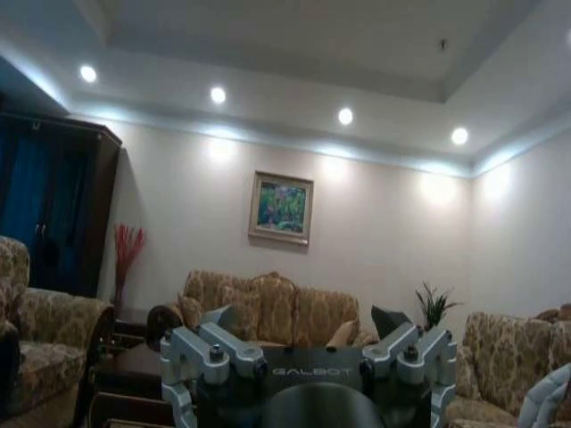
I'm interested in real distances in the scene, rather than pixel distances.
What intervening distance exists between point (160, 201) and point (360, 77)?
269.8cm

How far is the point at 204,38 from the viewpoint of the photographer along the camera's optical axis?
283.4cm

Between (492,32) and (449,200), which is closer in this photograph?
(492,32)

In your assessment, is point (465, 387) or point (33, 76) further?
point (33, 76)

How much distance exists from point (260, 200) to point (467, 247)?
2798 millimetres

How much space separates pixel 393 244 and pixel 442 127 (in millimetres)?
1232

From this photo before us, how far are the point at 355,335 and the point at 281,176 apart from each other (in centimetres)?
178.6

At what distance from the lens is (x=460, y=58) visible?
8.541 feet

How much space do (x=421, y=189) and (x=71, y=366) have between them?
395.8cm

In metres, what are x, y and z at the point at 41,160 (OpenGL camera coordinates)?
(-2.906, 0.518, -3.339)

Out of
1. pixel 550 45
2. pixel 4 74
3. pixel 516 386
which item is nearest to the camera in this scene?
pixel 516 386

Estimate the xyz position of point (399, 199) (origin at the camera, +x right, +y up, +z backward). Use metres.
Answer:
(1.491, 0.207, -3.878)

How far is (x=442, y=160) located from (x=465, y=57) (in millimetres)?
1541

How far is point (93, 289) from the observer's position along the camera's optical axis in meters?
3.46

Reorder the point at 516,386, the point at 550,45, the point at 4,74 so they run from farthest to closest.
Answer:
the point at 4,74
the point at 550,45
the point at 516,386

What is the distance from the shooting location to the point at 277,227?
147.74 inches

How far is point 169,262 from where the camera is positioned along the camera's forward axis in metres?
3.63

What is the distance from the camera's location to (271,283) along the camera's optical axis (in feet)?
11.17

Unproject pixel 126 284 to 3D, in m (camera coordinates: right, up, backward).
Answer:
(-2.032, -0.611, -3.565)

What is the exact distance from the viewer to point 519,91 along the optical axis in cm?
271.5

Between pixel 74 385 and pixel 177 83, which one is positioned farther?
pixel 177 83

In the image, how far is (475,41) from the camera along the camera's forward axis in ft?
7.95

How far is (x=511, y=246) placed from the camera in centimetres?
310.5
